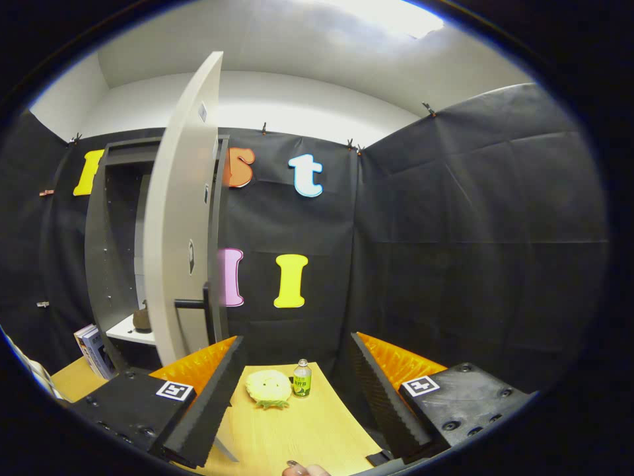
Estimate the true distance between the white shelf near (131, 330) and the spot at pixel (178, 364). [inches] Answer: ~23.4 in
Next, the distance between the spot at pixel (321, 334) and the spot at pixel (273, 243). [inches] Answer: ~24.4 in
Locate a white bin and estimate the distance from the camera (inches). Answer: I don't see the white bin anywhere in the frame.
Checking: how far is the small green bottle from my camera right now? [inches] Answer: ~21.5 in
Estimate the distance between the camera and the spot at pixel (345, 199). [inches] Answer: ~45.4 in
